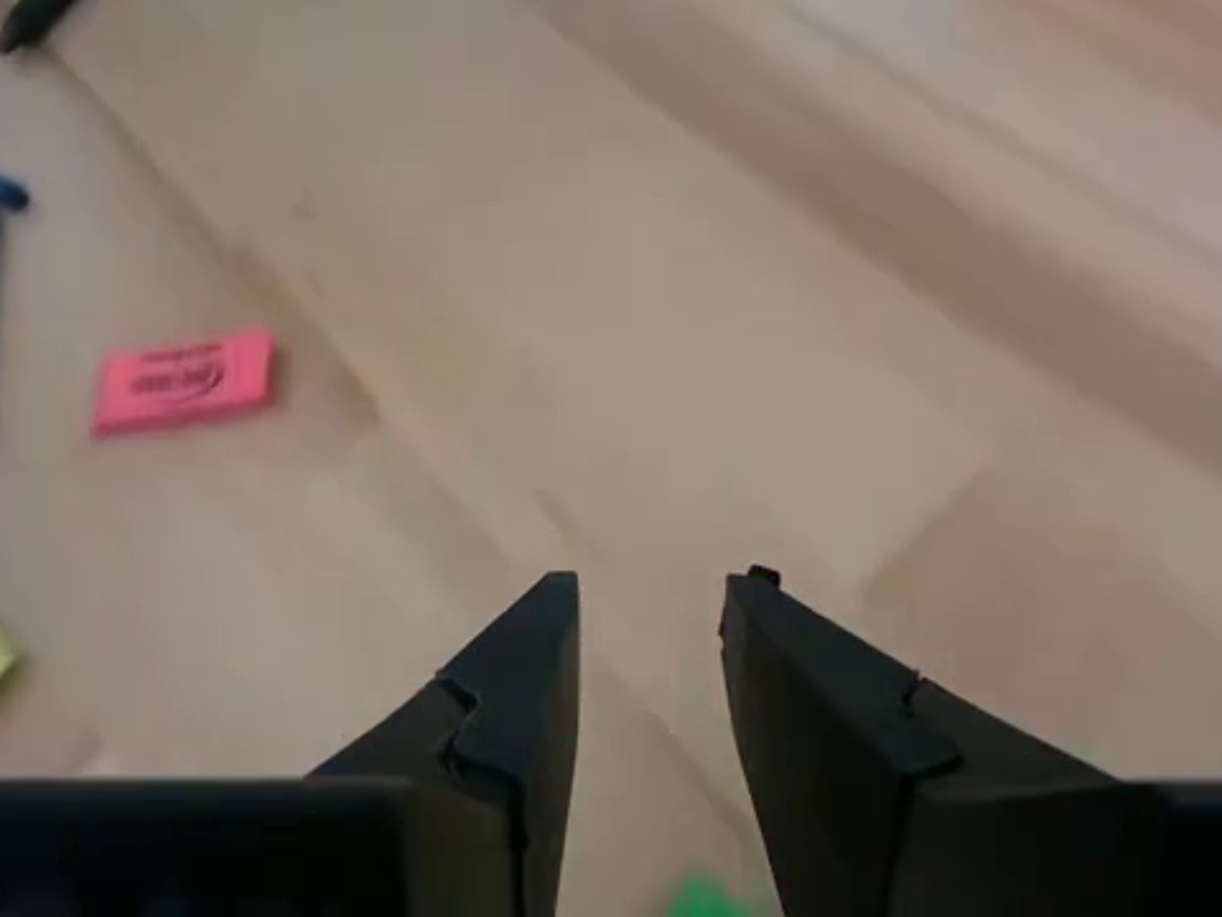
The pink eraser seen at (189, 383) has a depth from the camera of 20.4 cm.
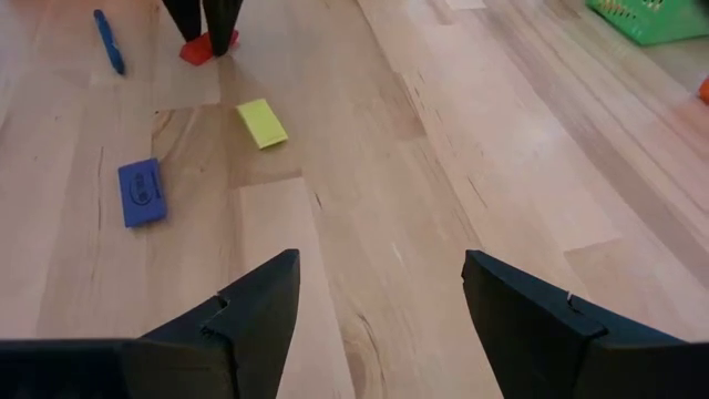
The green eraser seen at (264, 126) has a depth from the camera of 24.8 cm.
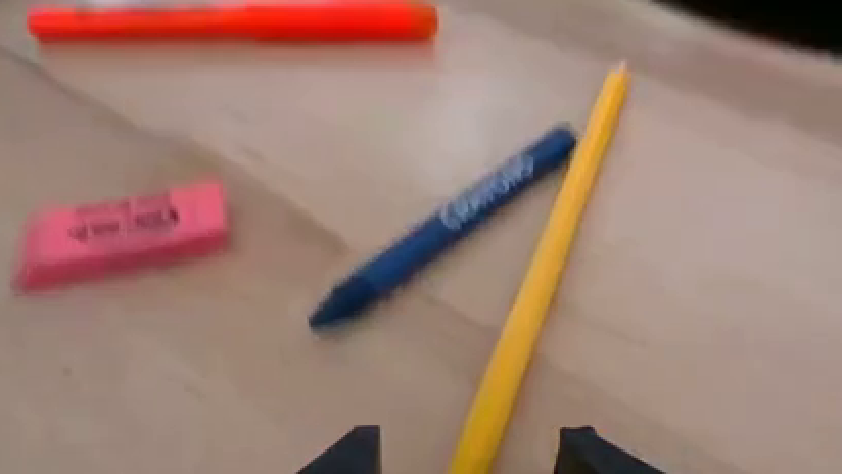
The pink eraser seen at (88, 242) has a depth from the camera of 15.2 cm.
